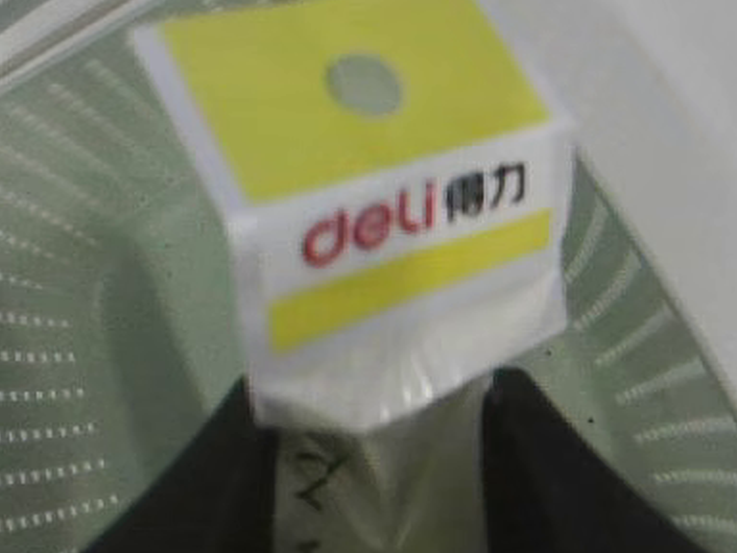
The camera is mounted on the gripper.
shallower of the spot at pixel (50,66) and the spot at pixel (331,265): the spot at pixel (331,265)
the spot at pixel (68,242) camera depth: 274 mm
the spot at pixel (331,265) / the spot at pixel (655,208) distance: 191 mm
